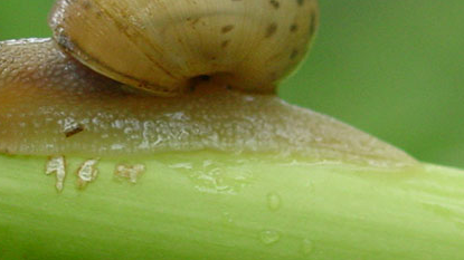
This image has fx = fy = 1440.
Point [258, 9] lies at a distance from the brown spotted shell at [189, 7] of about 0.4 centimeters.
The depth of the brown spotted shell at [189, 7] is 7.6 centimeters.
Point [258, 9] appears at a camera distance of 7.8 centimeters.
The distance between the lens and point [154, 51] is 7.5 centimeters.
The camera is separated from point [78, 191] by 5.6 centimeters.
